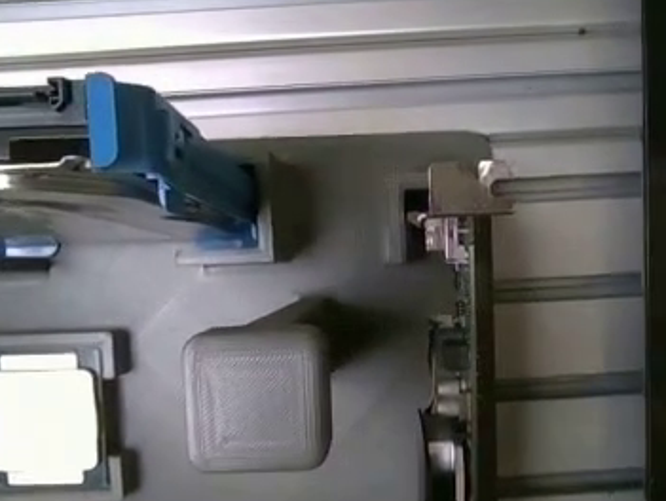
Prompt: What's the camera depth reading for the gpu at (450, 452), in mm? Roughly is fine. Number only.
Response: 211

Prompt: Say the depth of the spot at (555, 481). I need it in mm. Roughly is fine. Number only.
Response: 286

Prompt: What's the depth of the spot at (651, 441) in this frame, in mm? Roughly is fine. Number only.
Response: 267

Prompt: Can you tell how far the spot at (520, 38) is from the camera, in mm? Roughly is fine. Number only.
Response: 290

